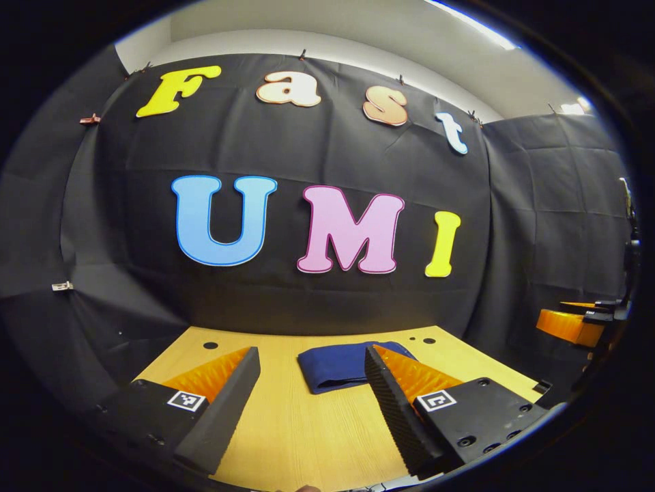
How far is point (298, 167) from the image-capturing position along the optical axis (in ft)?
2.46

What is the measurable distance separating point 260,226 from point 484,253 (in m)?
1.14

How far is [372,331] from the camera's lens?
92.0 centimetres

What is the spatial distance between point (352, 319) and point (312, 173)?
2.265ft

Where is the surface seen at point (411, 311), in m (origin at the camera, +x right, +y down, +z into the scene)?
(0.399, 0.350, 0.938)

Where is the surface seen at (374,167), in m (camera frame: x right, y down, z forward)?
(0.189, -0.356, 0.807)

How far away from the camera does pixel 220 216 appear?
713 millimetres

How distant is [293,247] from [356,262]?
0.840 feet

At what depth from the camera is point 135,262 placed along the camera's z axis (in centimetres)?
63.8

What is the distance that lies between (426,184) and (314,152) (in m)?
0.51

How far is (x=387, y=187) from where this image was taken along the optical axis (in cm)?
83.2

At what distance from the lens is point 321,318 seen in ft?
2.82

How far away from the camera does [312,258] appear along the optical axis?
0.80 meters

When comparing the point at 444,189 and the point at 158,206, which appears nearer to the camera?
the point at 158,206

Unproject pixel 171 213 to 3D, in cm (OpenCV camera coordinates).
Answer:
(-58.4, -14.3, 66.4)

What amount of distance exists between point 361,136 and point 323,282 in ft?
2.25

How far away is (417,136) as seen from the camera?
2.732 ft

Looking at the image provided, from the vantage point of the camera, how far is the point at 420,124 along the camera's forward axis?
0.83m

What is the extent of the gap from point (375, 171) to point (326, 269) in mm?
478
